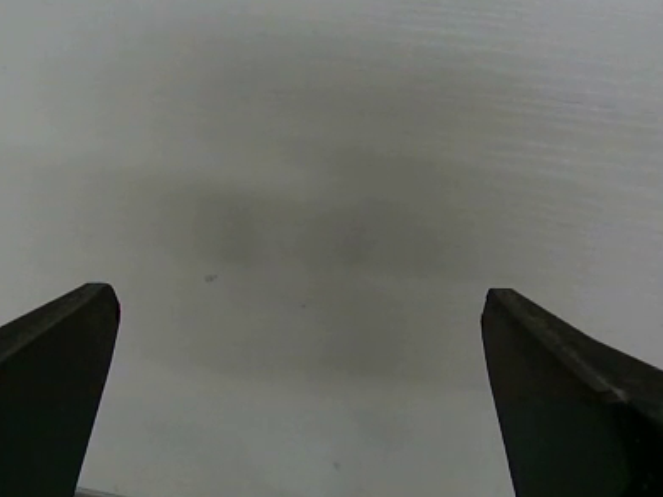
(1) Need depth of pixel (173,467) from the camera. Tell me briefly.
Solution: 12.5 in or so.
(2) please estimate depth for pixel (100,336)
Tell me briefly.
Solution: 5.6 in from the camera.
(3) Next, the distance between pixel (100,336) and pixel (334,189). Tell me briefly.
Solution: roughly 4.7 in
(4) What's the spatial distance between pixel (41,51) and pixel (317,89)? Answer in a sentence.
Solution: The distance is about 4.0 in.
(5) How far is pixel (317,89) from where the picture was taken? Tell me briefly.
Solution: Somewhere near 8.8 in.
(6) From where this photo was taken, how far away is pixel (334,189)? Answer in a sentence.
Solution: The depth is 9.5 in.
